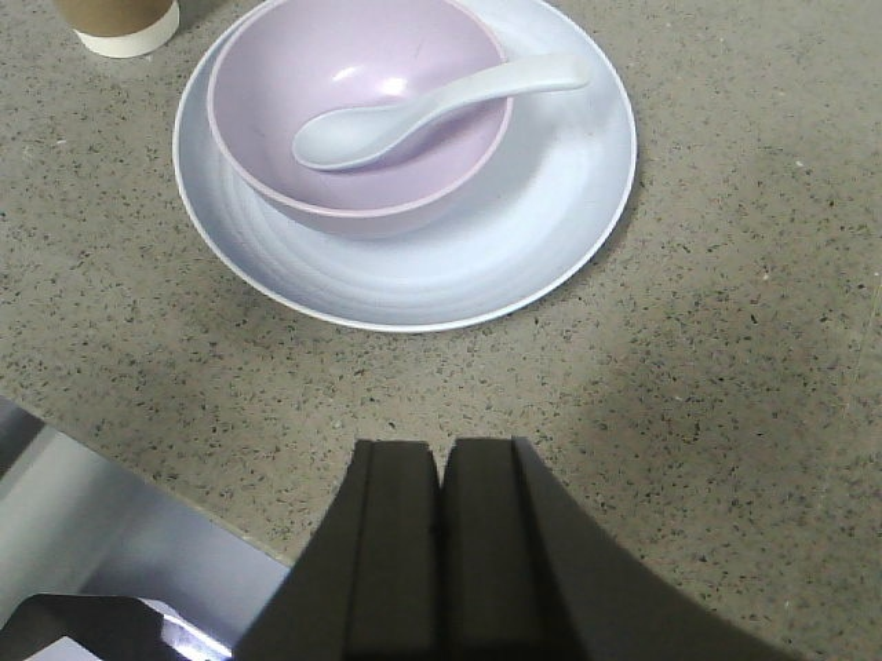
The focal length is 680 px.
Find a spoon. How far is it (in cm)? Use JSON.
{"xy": [341, 138], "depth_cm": 35.4}
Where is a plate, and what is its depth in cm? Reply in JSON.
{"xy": [543, 205], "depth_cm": 34.5}
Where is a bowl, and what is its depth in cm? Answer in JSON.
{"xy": [308, 58], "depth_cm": 34.9}
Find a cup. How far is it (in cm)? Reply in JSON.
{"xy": [117, 28], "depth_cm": 37.5}
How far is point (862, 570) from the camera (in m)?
0.277
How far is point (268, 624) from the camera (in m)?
0.070
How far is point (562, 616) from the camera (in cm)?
6.9
